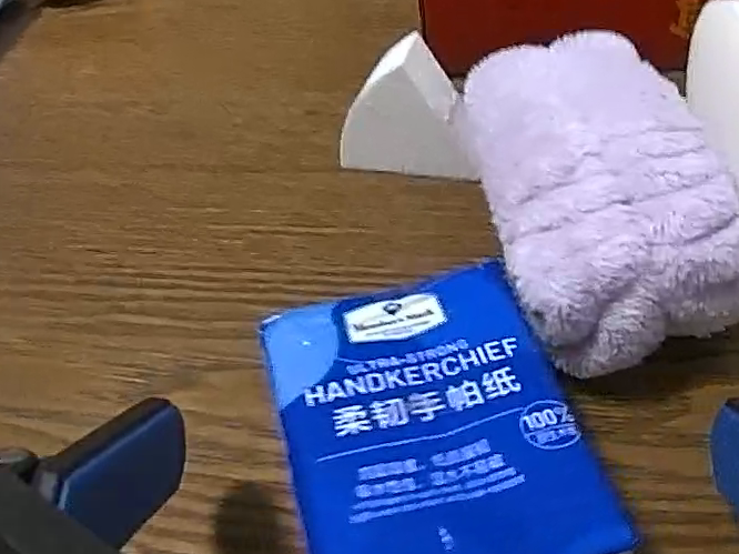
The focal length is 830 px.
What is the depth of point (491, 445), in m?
0.142
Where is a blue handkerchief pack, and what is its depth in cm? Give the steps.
Position in the image: (439, 439)
Endpoints: (294, 496), (582, 426)
Size in pixels = sqrt((582 - 294)^2 + (496 - 426)^2) = 296 px
Physical size ≈ 5.2 cm
Distance from the camera = focal length * physical size / size in pixels = 830 * 5.2 / 296 = 14.6 cm
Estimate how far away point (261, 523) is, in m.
0.159
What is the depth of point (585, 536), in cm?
12.7
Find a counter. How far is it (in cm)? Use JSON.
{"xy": [12, 239], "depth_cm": 23.7}
